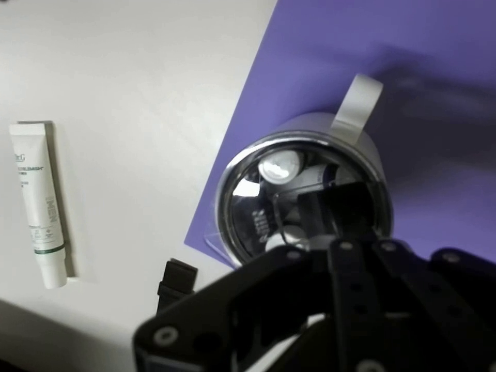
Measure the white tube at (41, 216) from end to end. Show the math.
True span ≈ 14.3 cm
Endpoints: (26, 123), (53, 287)
Apparent span = sqrt((53 - 26)^2 + (287 - 123)^2) = 166 px
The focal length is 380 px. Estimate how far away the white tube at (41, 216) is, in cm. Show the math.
Depth = focal length * true span / apparent span = 380 * 14.3 / 166 = 32.7 cm
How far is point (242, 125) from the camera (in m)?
0.28
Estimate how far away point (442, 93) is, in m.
0.24
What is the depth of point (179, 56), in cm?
27.2
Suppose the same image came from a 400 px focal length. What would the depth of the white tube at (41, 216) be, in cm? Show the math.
Depth = focal length * true span / apparent span = 400 * 14.3 / 166 = 34.5 cm
